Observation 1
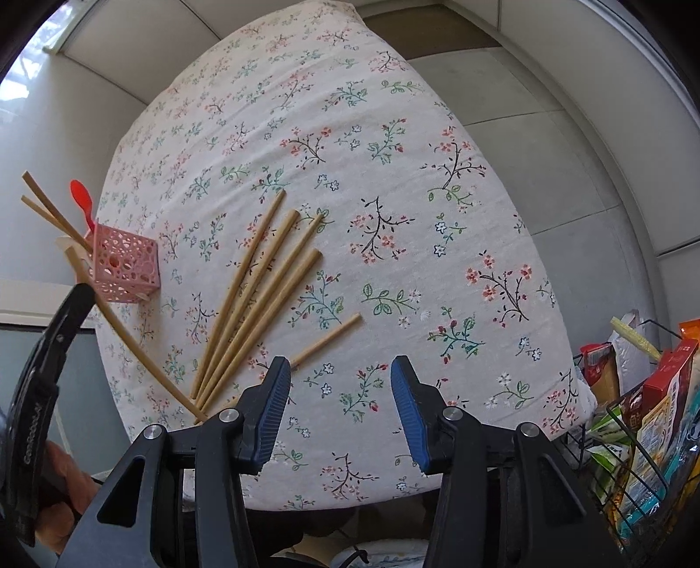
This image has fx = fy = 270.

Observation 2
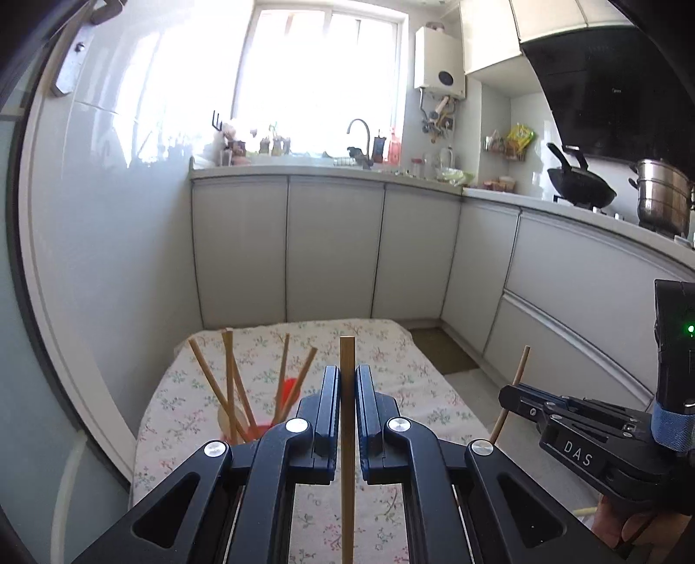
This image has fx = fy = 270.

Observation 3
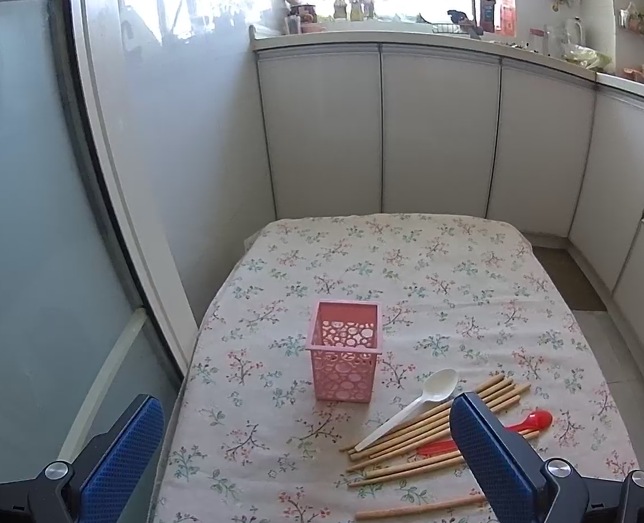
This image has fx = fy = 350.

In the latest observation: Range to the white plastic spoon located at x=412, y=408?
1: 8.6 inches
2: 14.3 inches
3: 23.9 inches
2
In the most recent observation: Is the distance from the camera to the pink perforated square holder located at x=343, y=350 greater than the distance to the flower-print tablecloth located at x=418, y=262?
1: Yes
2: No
2
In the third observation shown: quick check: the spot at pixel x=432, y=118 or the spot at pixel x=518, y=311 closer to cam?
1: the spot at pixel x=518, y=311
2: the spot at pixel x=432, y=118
1
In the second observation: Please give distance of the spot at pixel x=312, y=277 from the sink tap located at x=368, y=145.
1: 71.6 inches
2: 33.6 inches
2
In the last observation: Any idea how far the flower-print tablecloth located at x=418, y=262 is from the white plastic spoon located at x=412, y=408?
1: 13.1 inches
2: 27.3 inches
1
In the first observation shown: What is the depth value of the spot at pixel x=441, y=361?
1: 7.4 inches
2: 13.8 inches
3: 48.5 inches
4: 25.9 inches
1
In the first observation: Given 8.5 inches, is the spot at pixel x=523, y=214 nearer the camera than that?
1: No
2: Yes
1
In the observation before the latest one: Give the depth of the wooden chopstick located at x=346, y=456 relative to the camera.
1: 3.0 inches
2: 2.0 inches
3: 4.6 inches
3
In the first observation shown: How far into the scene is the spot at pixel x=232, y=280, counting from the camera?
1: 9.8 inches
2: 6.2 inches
1
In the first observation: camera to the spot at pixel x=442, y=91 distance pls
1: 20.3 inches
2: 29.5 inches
1
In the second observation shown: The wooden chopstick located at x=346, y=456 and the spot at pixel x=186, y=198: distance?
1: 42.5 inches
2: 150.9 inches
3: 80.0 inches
1
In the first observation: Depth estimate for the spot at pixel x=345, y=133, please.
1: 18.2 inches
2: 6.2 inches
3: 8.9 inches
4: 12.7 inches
3
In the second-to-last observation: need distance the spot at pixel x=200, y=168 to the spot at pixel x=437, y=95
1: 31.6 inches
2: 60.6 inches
2
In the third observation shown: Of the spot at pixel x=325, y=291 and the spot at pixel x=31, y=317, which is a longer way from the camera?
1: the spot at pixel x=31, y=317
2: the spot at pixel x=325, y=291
2
